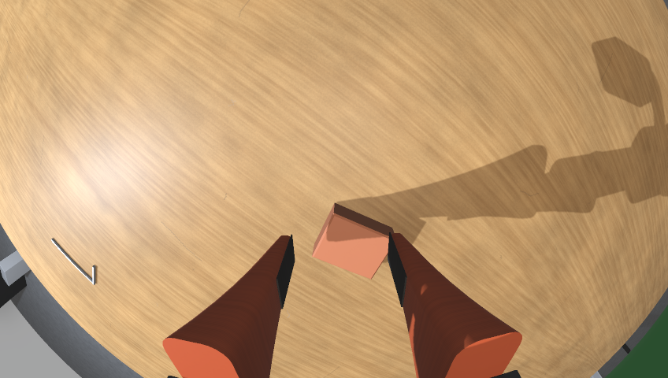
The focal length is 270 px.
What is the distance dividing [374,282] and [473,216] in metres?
0.075

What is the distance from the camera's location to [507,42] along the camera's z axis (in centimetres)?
11.8

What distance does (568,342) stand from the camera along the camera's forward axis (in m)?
0.198

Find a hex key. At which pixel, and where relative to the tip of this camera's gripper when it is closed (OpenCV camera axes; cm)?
(76, 264), offset (-27.0, 5.1, 5.6)

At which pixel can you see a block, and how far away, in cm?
[352,242], 14.0 cm

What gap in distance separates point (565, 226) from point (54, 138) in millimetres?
429

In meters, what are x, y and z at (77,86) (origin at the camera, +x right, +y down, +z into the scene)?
(-0.197, -0.079, 0.130)

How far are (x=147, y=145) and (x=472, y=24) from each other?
20.8 cm

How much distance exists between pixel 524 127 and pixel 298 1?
5.82 inches

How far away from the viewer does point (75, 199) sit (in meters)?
0.159

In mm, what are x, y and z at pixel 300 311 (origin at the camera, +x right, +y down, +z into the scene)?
(-24, 87, 177)

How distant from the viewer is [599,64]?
11.3 centimetres

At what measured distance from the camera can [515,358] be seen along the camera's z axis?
200 millimetres

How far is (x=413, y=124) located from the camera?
0.446ft

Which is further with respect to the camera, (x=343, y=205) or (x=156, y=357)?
(x=156, y=357)

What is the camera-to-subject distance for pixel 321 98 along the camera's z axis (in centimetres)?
13.4

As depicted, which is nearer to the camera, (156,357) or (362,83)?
(362,83)

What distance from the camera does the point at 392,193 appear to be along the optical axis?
0.486 ft

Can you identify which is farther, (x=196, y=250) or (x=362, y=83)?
(x=196, y=250)
